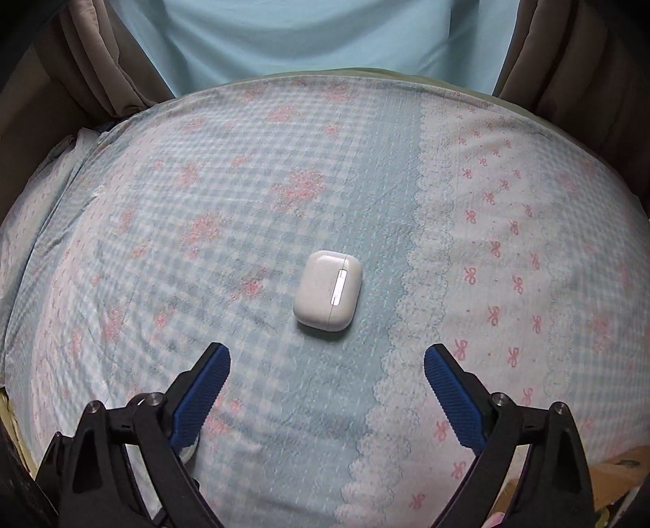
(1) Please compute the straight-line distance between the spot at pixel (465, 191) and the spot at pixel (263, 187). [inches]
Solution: roughly 8.2 inches
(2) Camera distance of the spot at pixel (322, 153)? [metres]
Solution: roughly 0.252 metres
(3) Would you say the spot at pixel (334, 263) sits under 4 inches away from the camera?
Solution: no
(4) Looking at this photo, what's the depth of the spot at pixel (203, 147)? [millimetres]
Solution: roughly 298 millimetres
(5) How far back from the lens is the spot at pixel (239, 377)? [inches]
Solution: roughly 6.8 inches
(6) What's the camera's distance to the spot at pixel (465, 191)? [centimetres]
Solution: roughly 21.1 centimetres
